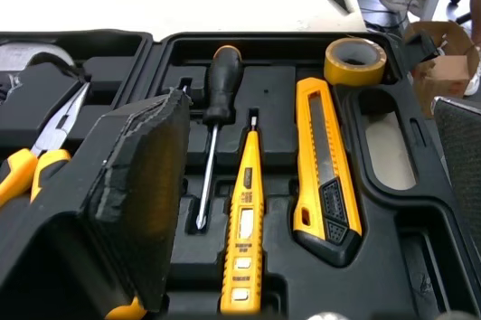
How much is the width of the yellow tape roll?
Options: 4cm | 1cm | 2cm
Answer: 4cm
